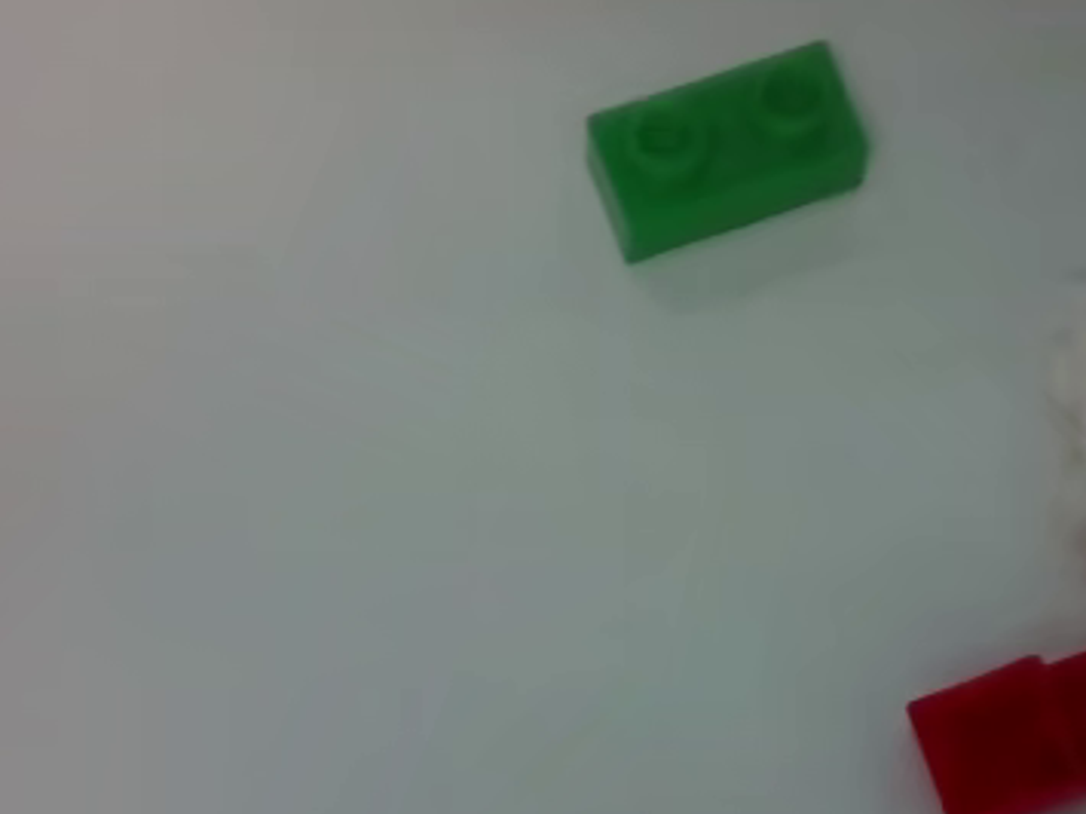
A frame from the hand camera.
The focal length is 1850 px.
If the green block @ <705, 157> were pushed straight toward the red block @ <1026, 739>, which way would it move from the camera's view, left or right?
Right
If a cloth is pulled across the picture starting from the right edge, which gets covered first: the green block @ <705, 157> or the red block @ <1026, 739>?
The red block
